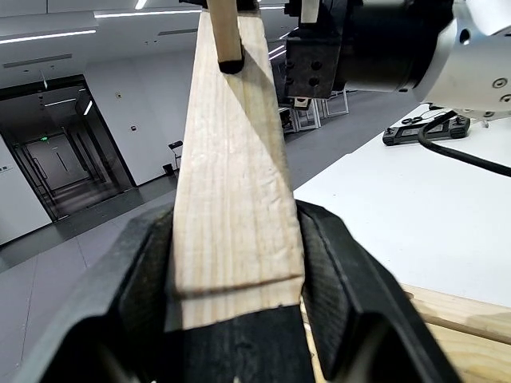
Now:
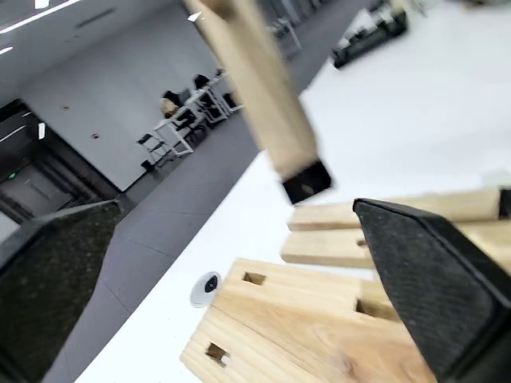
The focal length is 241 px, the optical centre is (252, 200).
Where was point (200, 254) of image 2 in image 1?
hidden
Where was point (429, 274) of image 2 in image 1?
on the gripper
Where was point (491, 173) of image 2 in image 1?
out of view
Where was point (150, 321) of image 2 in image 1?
hidden
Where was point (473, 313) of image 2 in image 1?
on the gripper
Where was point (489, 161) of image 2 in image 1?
out of view
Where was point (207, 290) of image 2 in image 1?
hidden
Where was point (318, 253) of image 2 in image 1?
hidden
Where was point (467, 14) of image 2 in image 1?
out of view
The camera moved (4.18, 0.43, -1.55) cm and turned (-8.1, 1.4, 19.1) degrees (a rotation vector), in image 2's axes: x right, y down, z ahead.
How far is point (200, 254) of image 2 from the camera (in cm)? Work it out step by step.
Same point in image 1: hidden, so can't triangulate
Depth by eye ~ 42.5 cm
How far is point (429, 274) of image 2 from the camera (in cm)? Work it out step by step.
Same point in image 1: it moves with the camera, so can't triangulate
Depth by eye ~ 6.1 cm
